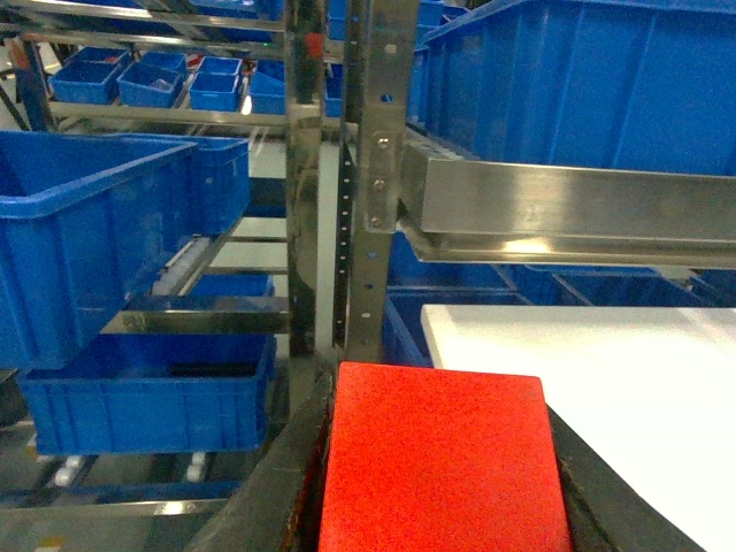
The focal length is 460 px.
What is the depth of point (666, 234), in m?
0.47
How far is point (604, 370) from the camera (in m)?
0.48
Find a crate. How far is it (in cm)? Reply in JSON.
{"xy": [81, 231], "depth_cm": 45.1}
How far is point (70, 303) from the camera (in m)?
0.45
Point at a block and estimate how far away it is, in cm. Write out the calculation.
Pixel: (444, 461)
Endpoints: (328, 456), (556, 456)
Span in the image = 556 - 328 = 228 px
Actual span ≈ 3.4 cm
Depth = focal length * actual span / span in the image = 460 * 3.4 / 228 = 6.9 cm
